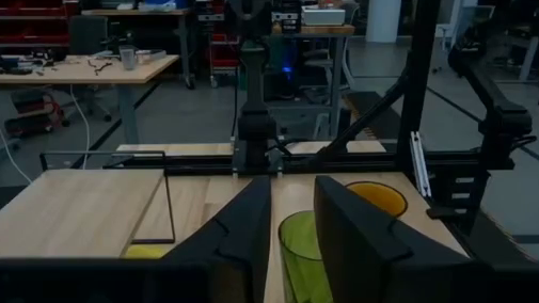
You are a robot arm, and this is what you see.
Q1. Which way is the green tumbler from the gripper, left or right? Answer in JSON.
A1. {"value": "right"}

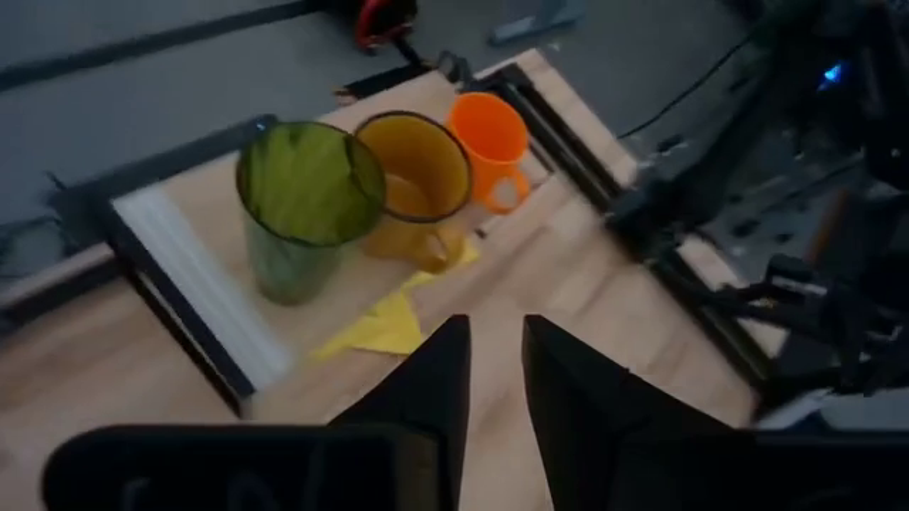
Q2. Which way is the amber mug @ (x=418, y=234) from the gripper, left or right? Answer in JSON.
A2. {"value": "left"}

